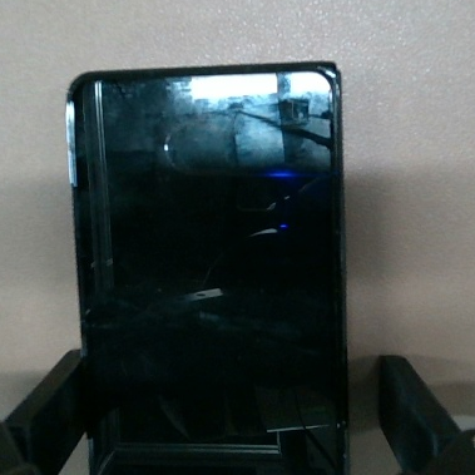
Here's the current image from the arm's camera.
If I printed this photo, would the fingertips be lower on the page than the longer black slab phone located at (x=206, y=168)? yes
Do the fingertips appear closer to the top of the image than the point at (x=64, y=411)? yes
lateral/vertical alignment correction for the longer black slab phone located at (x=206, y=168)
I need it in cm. 0.5 left and 6.9 up
